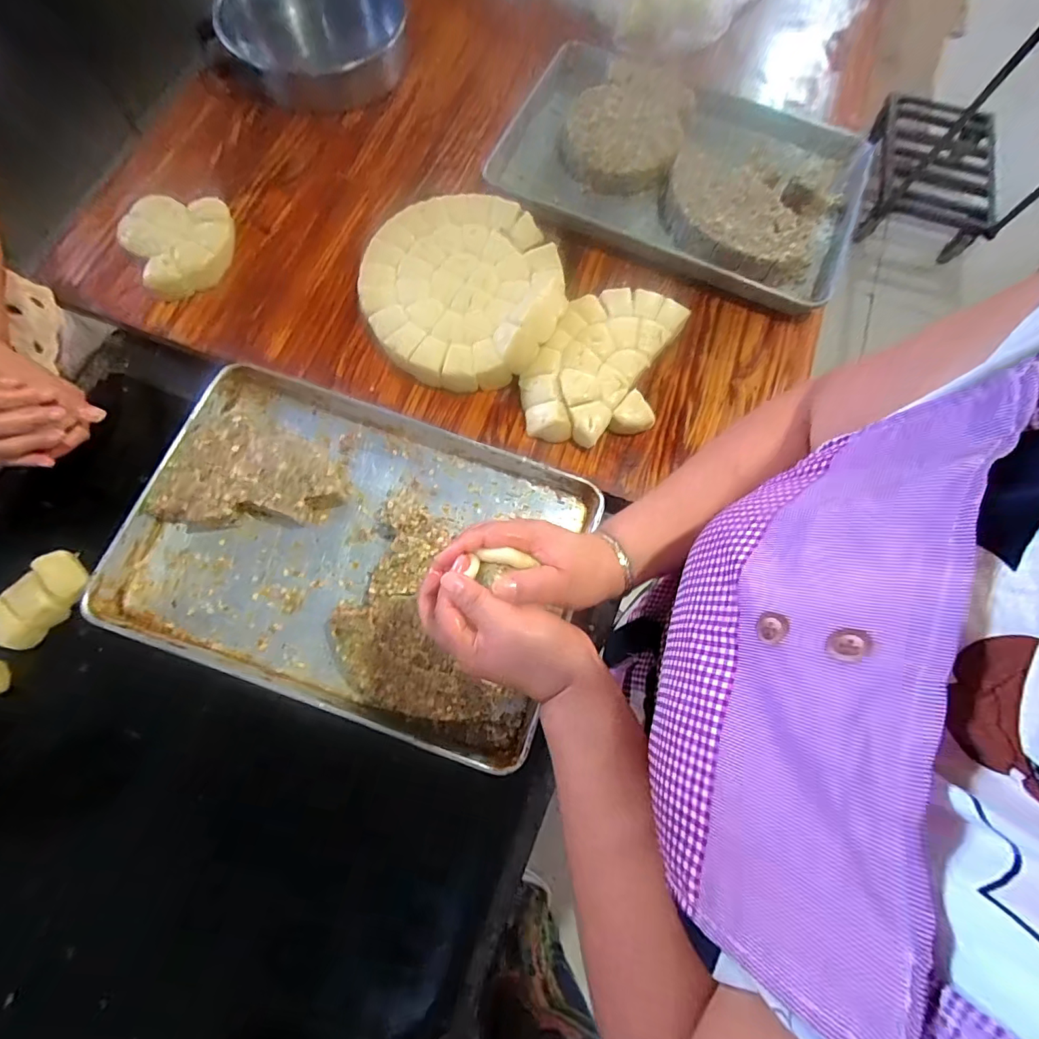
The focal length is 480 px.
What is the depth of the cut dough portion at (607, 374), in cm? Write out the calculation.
Endpoints: (527, 433), (688, 310)
Physical span ≈ 30.7 cm
Apparent span = √((688 − 527)² + (433 − 310)²) = 203 px
Depth = focal length × physical span ÷ apparent span = 480 × 30.7 ÷ 203 = 72.6 cm
